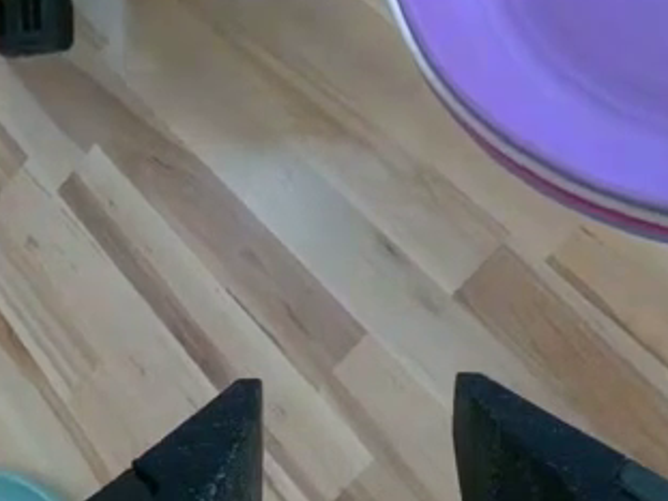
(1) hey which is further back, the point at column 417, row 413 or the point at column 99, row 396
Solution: the point at column 99, row 396
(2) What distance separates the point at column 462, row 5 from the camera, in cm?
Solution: 18 centimetres
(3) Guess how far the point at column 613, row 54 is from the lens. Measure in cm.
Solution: 18 centimetres
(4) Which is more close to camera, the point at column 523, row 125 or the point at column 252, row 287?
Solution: the point at column 523, row 125
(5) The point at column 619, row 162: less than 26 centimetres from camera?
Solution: yes
